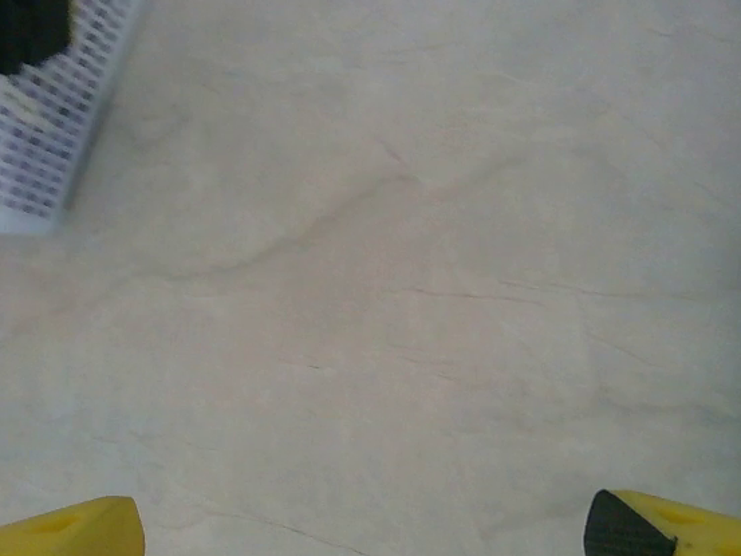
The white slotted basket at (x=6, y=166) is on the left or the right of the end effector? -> Left
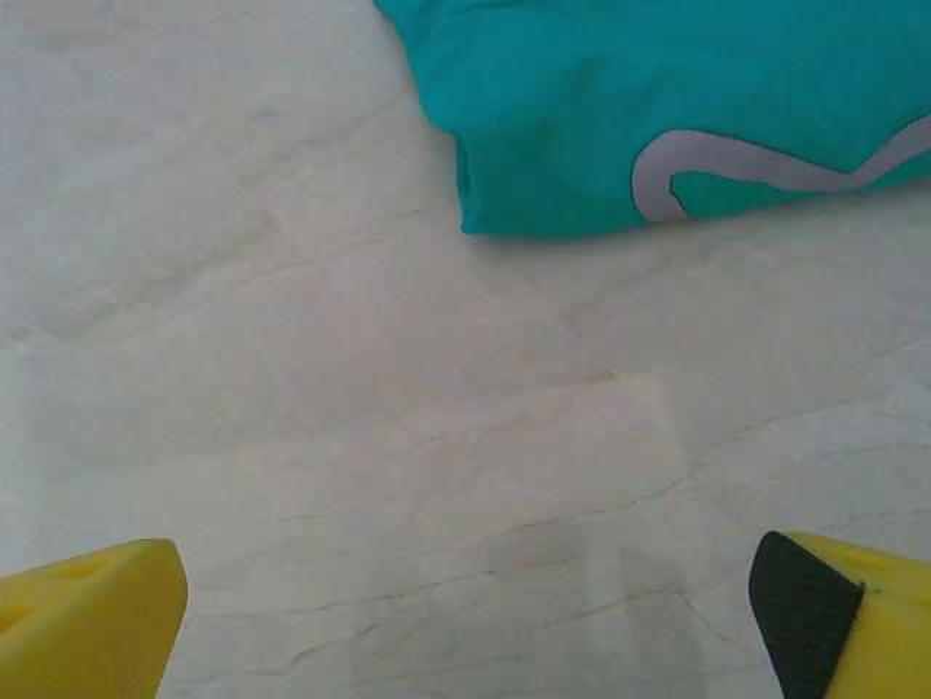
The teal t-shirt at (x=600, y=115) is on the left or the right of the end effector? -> Right
